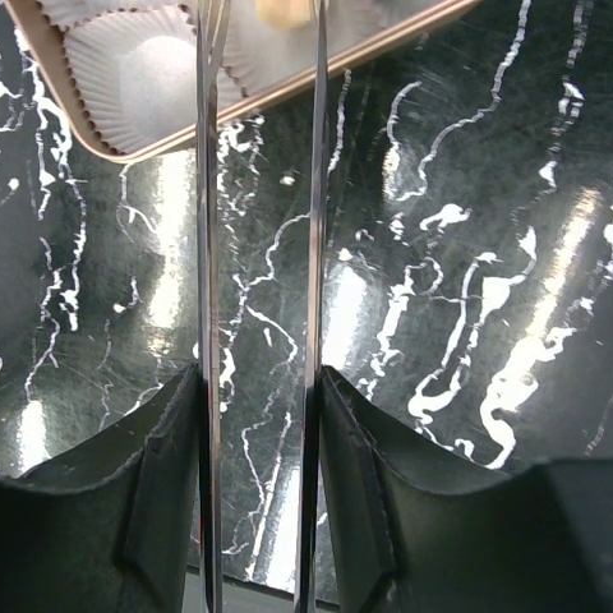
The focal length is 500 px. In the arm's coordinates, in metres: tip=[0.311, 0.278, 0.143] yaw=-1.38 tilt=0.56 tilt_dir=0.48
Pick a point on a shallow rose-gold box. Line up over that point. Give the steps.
Shallow rose-gold box: pixel (169, 143)
Spot straight below the gripper: (303, 269)
Error right in the image ≈ -0.049 m
Error up in the image ≈ 0.066 m
Image right, in the arm's axes = (cos(yaw), sin(yaw)) = (cos(-1.38), sin(-1.38)) = (0.190, -0.982)
Image up, in the arm's axes = (-sin(yaw), cos(yaw)) = (0.982, 0.190)
Move = error right × image right + error up × image up = -0.049 × (0.190, -0.982) + 0.066 × (0.982, 0.190) = (0.056, 0.061) m
Target = tip + move = (0.311, 0.278) + (0.056, 0.061) = (0.367, 0.339) m
Distance to move = √(0.056² + 0.061²) = 0.083 m
Already lined up (within 0.02 m)? 0.083 ≥ 0.02, so no
